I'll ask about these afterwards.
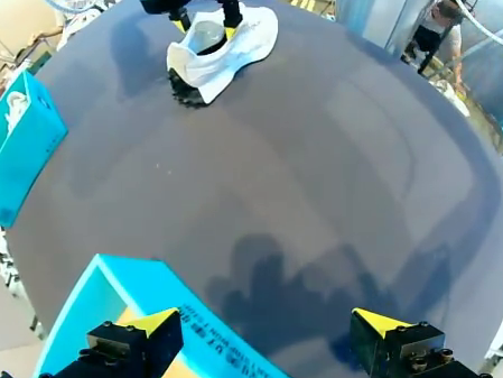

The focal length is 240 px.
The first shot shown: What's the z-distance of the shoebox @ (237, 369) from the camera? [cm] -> 18.4 cm
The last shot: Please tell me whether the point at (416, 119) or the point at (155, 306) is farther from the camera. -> the point at (416, 119)
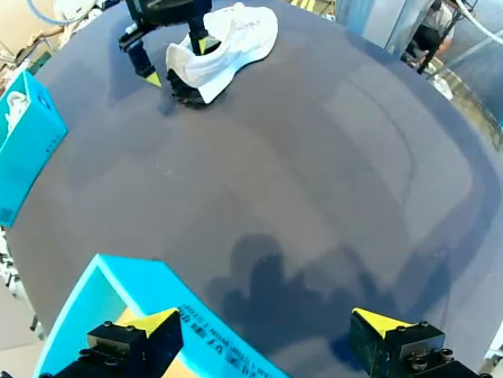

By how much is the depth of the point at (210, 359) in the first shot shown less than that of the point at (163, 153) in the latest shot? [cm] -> 20.2 cm
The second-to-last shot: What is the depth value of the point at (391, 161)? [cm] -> 34.0 cm
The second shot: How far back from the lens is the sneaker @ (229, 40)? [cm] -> 34.9 cm
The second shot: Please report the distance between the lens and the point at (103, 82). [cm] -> 46.7 cm
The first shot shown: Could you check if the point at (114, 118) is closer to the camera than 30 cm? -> no
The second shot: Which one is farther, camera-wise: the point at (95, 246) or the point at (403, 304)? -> the point at (95, 246)
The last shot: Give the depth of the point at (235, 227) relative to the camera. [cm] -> 32.3 cm
